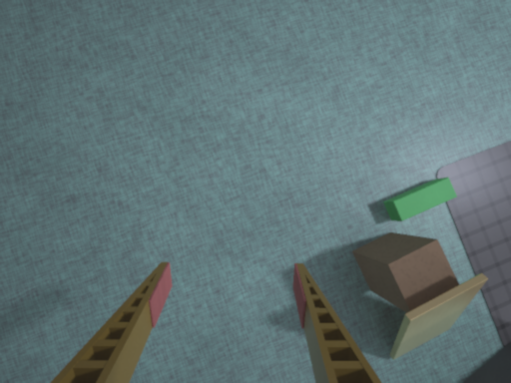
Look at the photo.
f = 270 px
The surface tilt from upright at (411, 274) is 90°.
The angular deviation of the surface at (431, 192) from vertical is 90°.
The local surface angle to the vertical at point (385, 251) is 0°.
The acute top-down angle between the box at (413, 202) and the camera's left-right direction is 23°.
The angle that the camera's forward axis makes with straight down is 5°.
